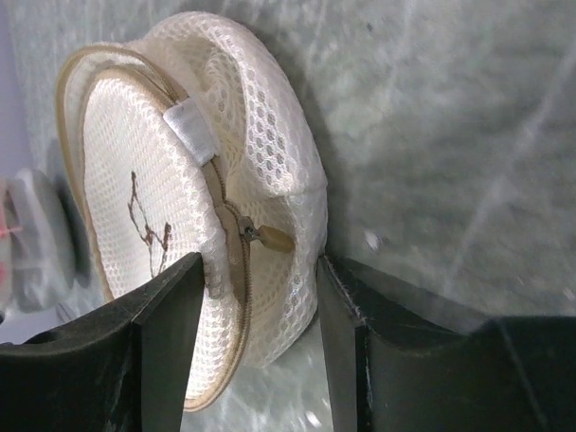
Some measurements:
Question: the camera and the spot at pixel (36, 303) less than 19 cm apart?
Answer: no

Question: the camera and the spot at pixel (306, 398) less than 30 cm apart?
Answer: yes

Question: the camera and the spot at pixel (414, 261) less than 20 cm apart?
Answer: yes

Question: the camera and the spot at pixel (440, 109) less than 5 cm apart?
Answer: no

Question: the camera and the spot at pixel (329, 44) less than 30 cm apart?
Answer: yes

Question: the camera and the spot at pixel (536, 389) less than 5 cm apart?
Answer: yes

